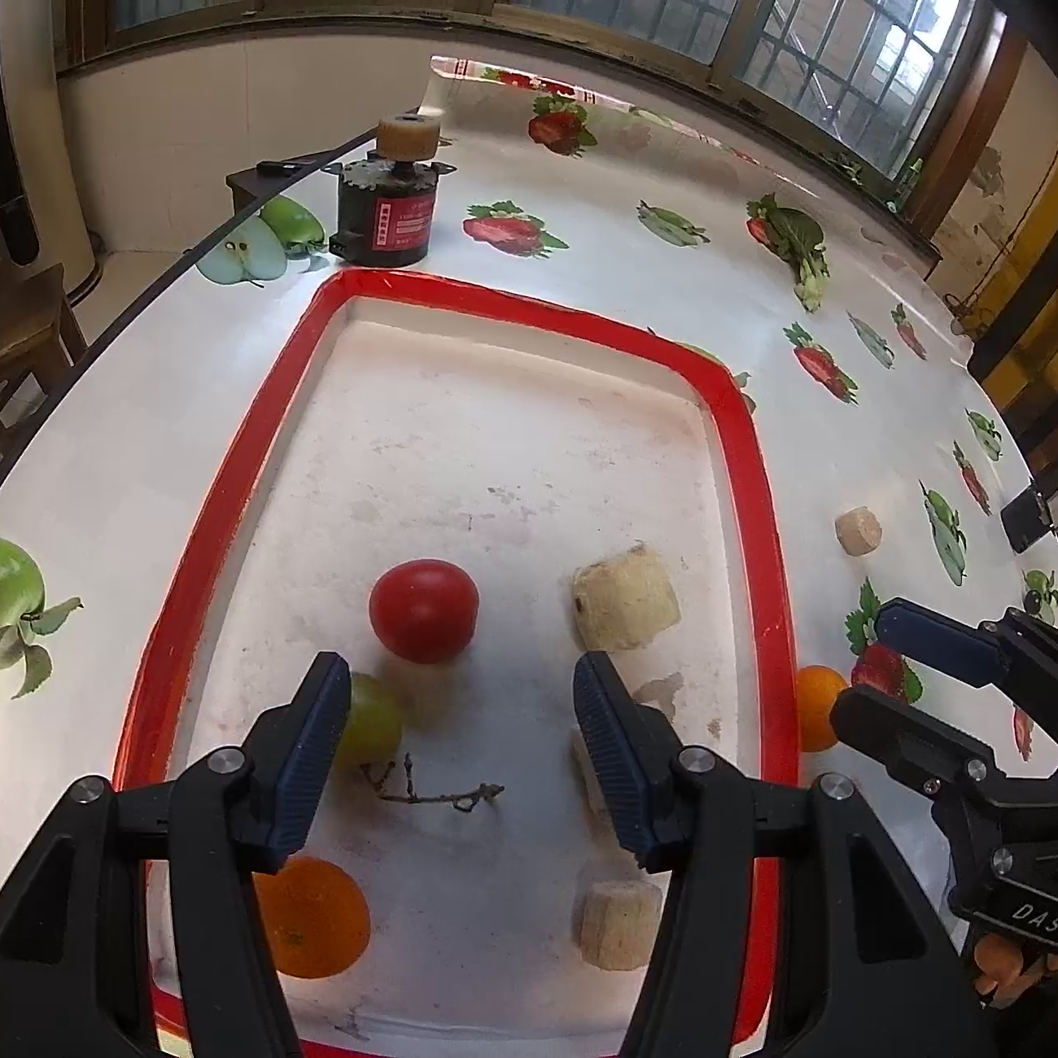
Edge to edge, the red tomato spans 3.2cm.
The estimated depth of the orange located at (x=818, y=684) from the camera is 15.3cm.
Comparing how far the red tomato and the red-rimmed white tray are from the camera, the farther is the red-rimmed white tray.
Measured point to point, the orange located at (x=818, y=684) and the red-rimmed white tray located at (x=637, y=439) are 13.8cm apart.
